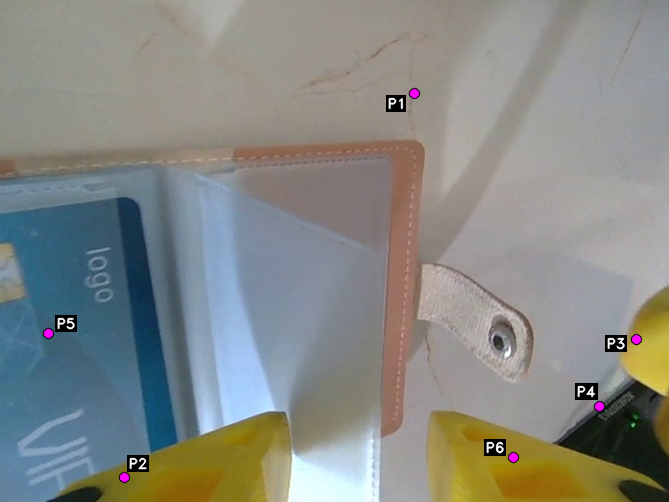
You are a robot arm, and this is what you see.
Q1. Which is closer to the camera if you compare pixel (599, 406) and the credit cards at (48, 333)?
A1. credit cards at (48, 333)

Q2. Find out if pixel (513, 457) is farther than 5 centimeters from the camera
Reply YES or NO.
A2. YES

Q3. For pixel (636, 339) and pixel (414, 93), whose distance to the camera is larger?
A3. pixel (414, 93)

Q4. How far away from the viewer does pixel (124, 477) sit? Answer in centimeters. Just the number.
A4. 6.7

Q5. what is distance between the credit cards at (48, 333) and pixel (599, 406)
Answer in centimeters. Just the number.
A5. 34.5

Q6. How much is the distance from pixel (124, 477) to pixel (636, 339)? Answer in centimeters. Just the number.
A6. 9.3

